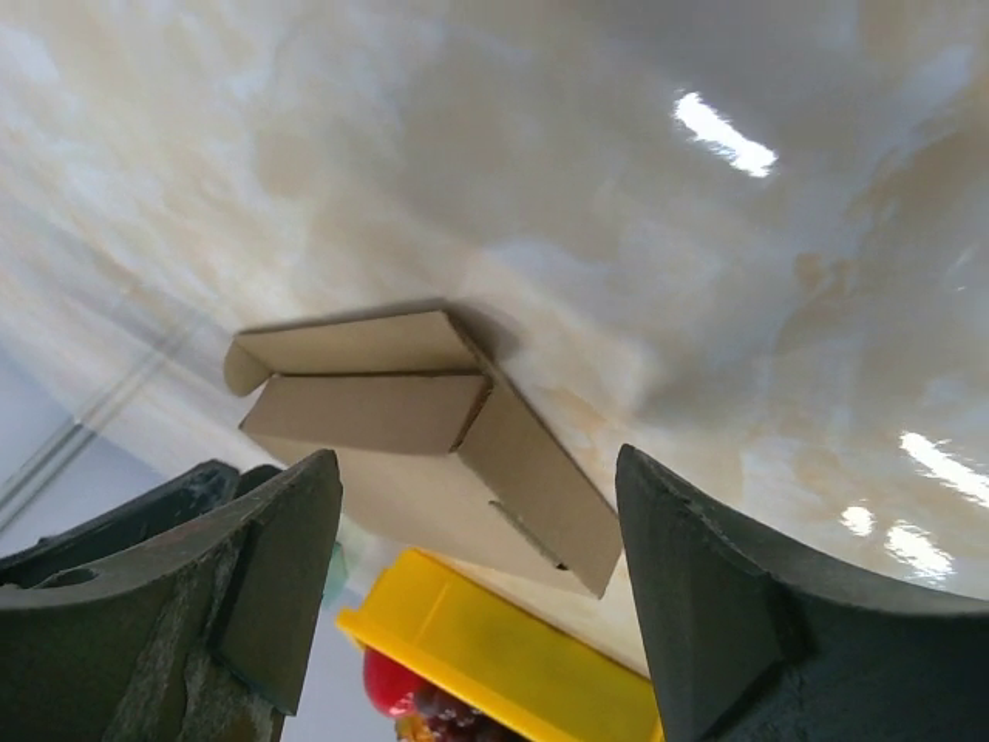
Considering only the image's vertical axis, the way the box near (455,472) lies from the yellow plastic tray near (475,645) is up.
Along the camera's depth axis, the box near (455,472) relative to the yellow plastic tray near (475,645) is closer.
